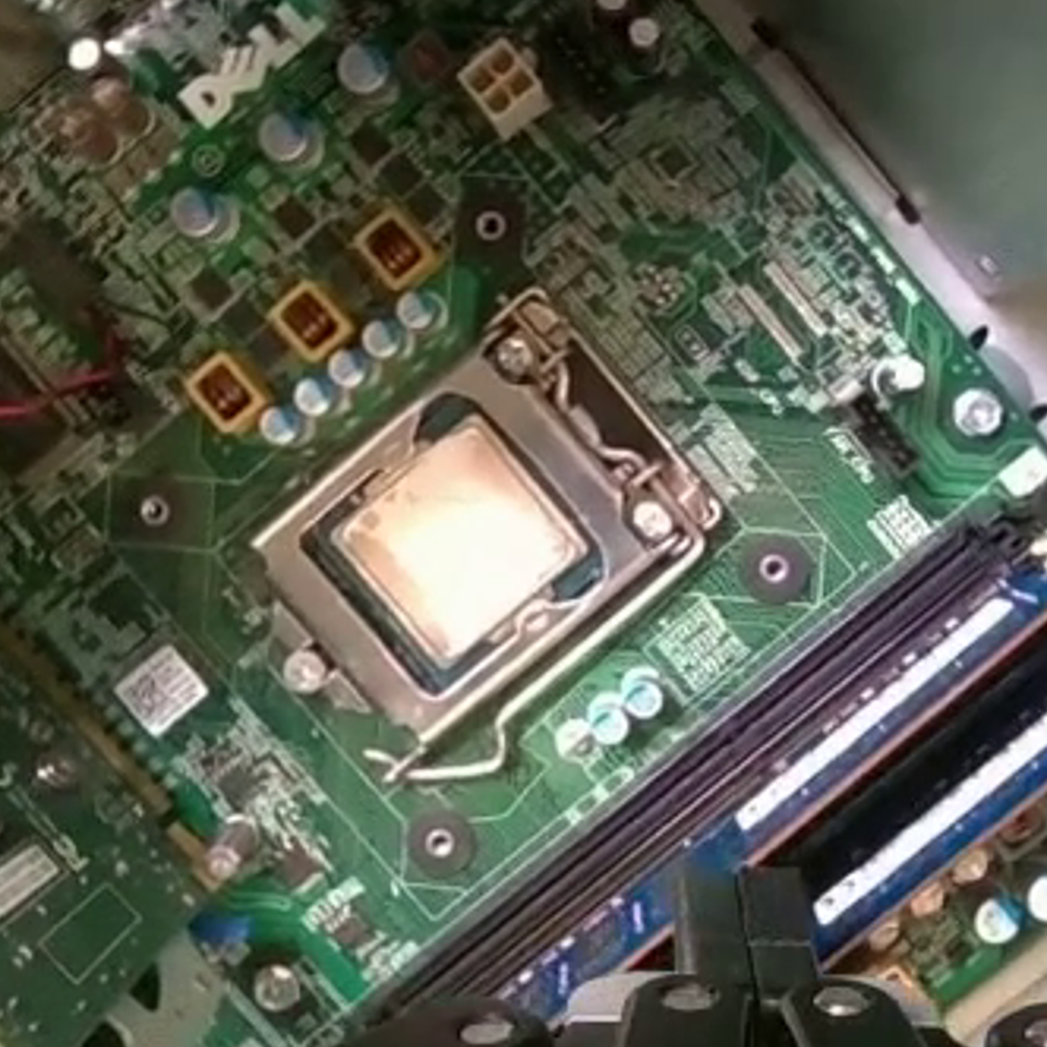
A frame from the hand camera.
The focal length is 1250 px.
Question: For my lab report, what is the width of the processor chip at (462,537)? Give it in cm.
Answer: 3 cm.

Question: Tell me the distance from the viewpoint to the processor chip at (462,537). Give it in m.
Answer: 0.21 m.

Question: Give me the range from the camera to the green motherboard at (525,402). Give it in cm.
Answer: 21 cm.

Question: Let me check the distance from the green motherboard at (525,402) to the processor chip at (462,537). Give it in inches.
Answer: 1 in.

